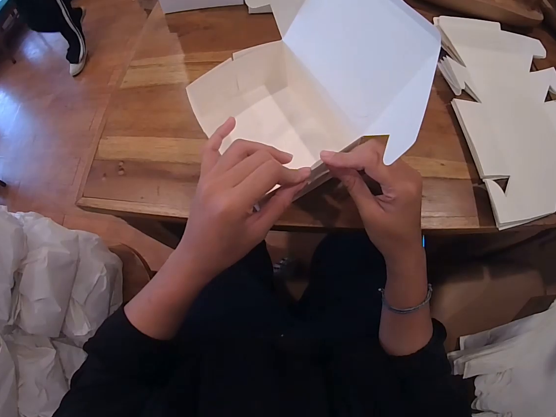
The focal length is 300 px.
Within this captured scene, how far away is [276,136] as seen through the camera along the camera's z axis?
36.8 centimetres

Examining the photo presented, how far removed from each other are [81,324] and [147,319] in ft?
0.895

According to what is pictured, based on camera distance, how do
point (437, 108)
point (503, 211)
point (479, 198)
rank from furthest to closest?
point (437, 108), point (479, 198), point (503, 211)

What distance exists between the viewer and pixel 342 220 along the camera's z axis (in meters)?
0.333

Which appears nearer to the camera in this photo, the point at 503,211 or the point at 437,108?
the point at 503,211

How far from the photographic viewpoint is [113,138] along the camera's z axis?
385 mm

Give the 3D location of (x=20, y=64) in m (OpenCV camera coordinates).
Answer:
(-2.144, -1.098, 1.594)

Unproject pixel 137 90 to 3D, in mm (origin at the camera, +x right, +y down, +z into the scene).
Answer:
(-219, -178, 407)

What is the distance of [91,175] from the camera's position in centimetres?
36.7

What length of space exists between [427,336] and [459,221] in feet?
0.483

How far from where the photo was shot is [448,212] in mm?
329

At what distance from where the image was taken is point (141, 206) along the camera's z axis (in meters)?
0.352

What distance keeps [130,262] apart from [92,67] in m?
1.448

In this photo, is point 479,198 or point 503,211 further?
point 479,198

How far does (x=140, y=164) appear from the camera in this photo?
0.369 m

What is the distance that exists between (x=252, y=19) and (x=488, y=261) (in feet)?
2.234

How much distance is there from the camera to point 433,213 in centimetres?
32.9

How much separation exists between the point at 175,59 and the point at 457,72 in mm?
439

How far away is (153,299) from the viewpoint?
28.4 cm

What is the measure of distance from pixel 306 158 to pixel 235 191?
0.477 ft

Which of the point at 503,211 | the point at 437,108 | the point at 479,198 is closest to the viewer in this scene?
the point at 503,211

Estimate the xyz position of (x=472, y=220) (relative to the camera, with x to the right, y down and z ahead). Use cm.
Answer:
(24.3, 2.3, 32.3)
